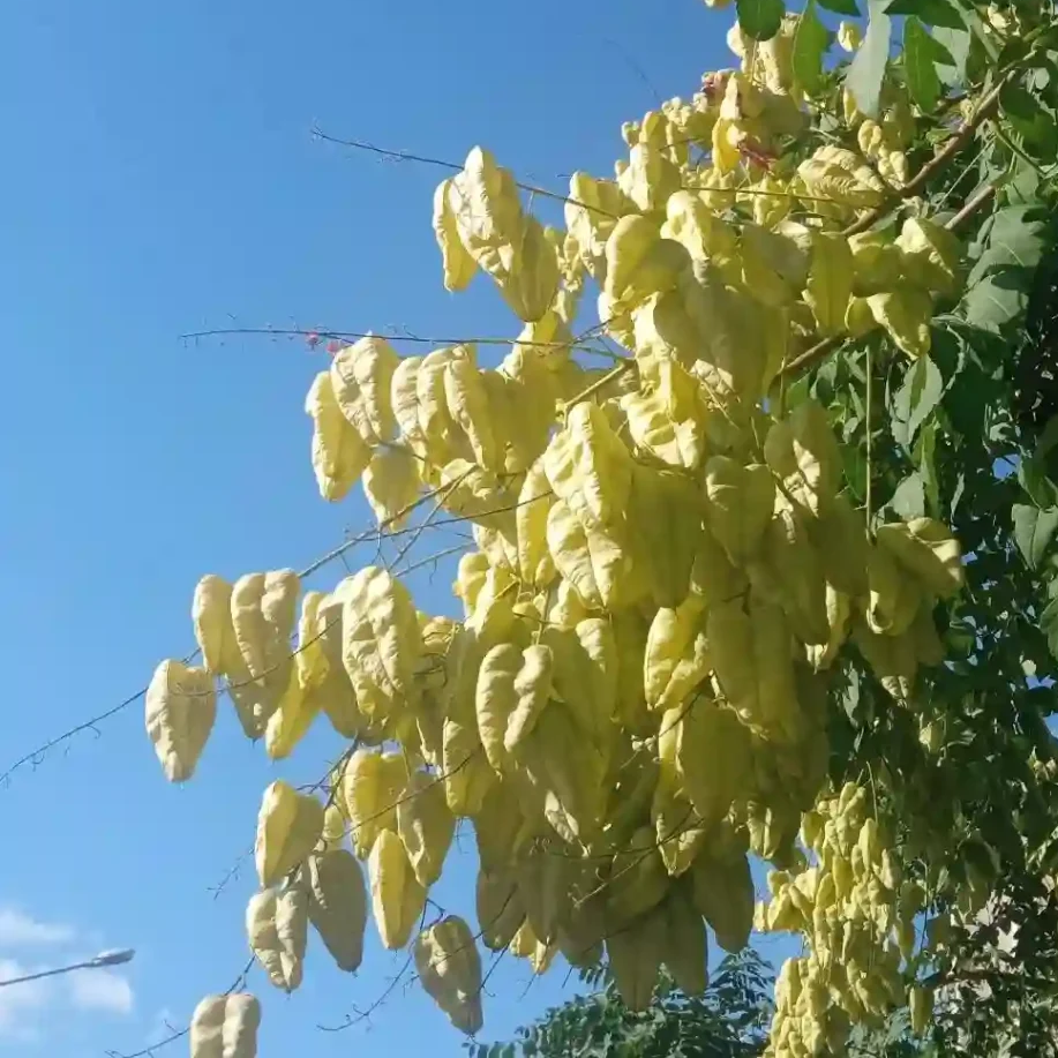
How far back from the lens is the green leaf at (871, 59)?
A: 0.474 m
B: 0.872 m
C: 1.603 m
B

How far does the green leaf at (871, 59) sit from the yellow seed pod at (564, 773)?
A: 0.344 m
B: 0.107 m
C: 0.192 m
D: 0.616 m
A

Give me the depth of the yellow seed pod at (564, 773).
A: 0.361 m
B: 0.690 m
B

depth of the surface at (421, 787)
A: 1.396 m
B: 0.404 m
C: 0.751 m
C

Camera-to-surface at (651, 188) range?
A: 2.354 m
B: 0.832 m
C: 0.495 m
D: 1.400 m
B

